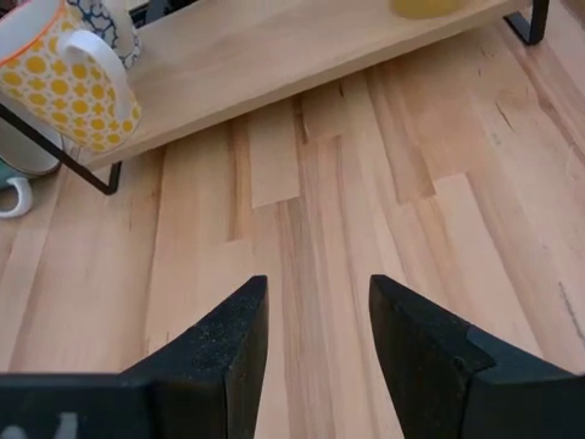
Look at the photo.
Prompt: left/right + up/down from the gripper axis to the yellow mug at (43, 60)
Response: 0.180 m to the left / 0.065 m up.

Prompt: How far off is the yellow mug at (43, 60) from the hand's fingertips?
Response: 0.276 m.

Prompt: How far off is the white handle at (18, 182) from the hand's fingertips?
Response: 0.435 m.

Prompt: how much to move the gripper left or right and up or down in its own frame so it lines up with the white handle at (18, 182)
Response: 0.298 m to the left / 0.053 m down.

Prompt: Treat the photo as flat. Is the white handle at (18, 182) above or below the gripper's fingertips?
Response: Above.

